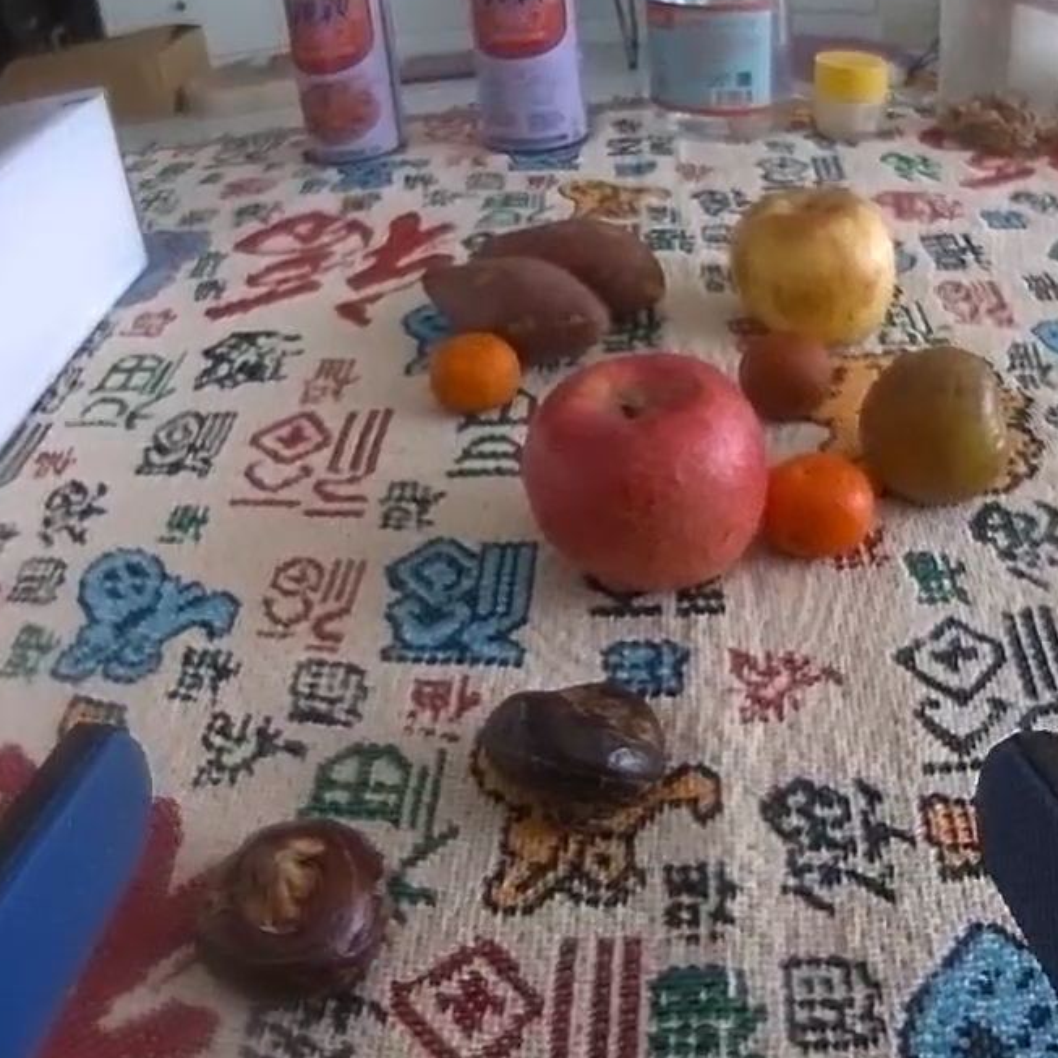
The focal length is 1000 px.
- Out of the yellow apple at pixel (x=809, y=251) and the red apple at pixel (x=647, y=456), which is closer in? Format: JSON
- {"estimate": "red apple"}
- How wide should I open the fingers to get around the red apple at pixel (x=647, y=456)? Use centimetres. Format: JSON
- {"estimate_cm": 6.3}
